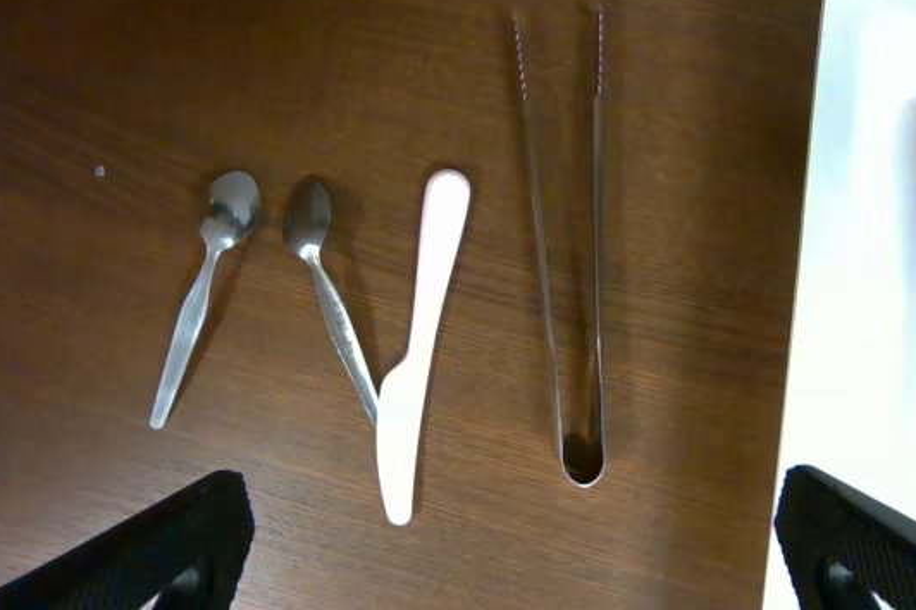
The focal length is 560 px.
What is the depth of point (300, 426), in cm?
28.1
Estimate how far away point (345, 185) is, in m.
0.284
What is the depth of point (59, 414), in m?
0.291
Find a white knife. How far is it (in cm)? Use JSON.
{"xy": [403, 388], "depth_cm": 27.7}
